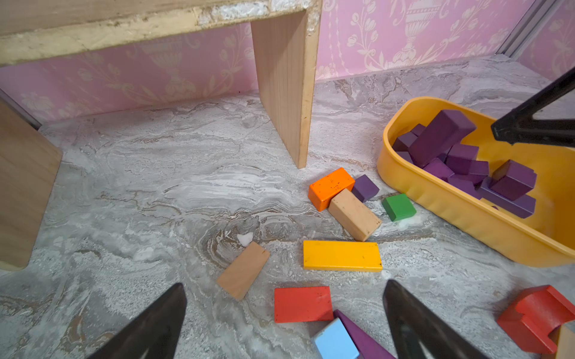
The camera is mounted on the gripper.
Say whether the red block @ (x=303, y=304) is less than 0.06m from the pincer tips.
No
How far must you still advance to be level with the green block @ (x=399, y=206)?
About 0.164m
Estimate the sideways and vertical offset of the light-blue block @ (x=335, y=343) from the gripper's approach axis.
0.045m right, then 0.119m down
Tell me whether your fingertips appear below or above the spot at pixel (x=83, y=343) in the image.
Above
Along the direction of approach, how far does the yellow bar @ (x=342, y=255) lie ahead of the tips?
About 0.110m
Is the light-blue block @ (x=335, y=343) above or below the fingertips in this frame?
Below
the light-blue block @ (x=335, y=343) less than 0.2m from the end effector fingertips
Yes
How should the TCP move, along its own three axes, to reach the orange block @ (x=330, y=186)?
0.062m right, then 0.049m down, then 0.178m forward
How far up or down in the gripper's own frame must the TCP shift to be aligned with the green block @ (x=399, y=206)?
0.070m down
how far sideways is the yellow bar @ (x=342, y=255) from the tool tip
0.068m right
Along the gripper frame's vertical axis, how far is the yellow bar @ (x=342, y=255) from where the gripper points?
0.097m down
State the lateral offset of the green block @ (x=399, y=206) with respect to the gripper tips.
0.154m right
